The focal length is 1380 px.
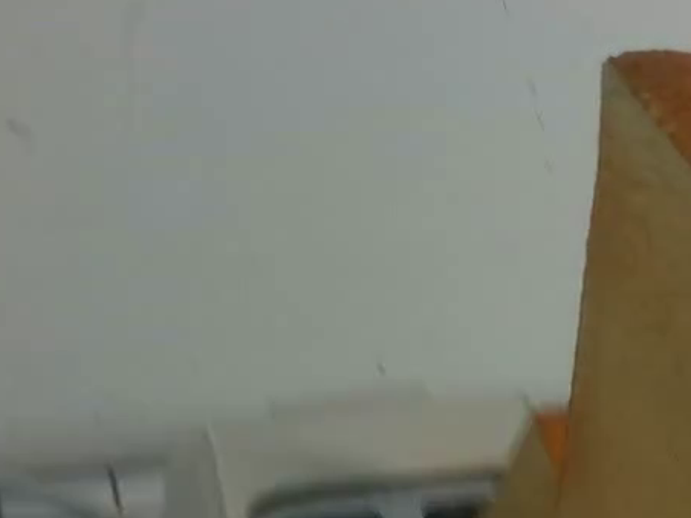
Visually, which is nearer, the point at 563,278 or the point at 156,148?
the point at 156,148

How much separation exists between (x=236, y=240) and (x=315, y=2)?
0.365ft

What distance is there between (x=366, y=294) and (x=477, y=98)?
107 millimetres

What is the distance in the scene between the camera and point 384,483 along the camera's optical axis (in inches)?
16.36

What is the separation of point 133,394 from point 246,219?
0.349 feet

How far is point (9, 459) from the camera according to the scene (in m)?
0.64

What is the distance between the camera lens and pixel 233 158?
1.844ft

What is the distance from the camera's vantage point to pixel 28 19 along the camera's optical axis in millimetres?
508

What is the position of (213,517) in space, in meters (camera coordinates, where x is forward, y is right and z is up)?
(0.399, -0.038, -0.074)

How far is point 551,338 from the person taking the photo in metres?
0.67

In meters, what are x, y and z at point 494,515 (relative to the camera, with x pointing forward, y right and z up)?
(0.379, 0.041, -0.071)

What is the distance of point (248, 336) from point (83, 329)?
7.1 cm

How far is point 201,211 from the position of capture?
0.57 metres

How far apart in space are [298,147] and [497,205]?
98 millimetres

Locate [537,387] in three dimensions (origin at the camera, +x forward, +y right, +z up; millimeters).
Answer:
(691, 97, -65)

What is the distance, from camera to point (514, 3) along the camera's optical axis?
55.2cm

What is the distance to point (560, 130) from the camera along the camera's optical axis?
59.5 cm

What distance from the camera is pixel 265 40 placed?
1.754 feet

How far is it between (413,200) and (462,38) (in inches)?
3.07

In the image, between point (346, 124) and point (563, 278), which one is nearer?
point (346, 124)
